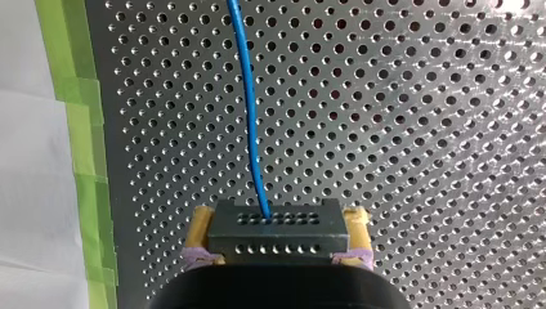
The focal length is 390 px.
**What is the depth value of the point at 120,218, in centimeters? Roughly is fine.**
45

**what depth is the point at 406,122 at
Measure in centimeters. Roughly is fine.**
36

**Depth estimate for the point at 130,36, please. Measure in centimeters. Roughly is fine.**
36

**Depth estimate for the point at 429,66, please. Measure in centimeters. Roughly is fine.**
33

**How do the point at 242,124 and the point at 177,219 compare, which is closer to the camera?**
point at 242,124

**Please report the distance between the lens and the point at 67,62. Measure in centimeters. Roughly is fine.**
38

